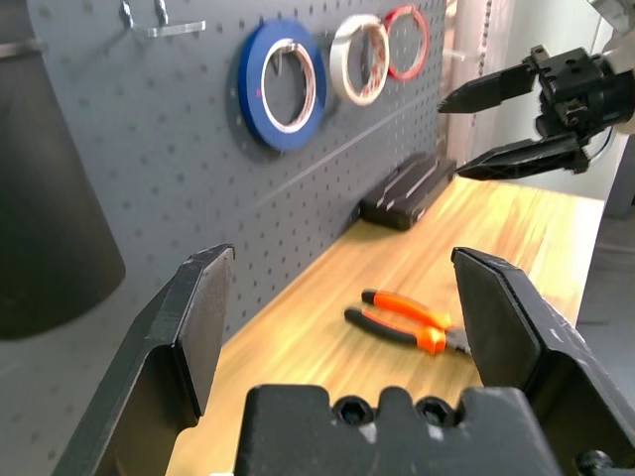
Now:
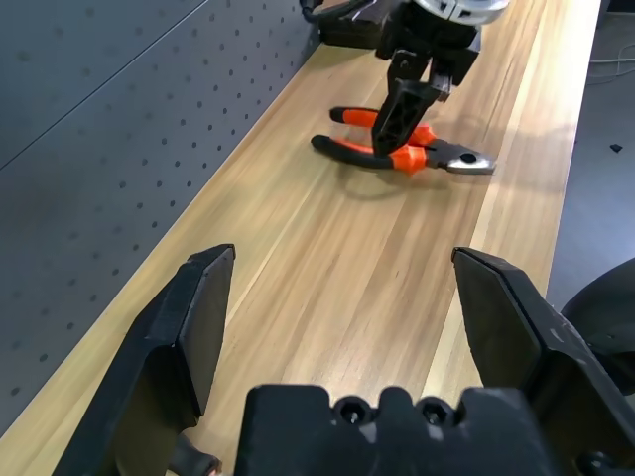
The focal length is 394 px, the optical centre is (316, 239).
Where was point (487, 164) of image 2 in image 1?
hidden
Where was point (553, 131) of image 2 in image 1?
hidden
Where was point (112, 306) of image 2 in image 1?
hidden
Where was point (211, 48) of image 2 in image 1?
[269, 225]
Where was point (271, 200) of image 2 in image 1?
[294, 355]
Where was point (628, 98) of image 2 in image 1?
out of view
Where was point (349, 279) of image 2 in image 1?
hidden
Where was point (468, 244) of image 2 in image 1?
hidden
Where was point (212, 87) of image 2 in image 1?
[263, 253]
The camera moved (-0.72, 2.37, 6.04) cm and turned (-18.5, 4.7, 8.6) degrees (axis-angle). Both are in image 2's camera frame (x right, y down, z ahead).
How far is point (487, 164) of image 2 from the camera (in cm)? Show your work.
Same point in image 1: hidden, so can't triangulate
Estimated depth ≈ 30.7 cm
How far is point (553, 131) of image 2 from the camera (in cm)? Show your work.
Same point in image 1: hidden, so can't triangulate
Estimated depth ≈ 33.1 cm
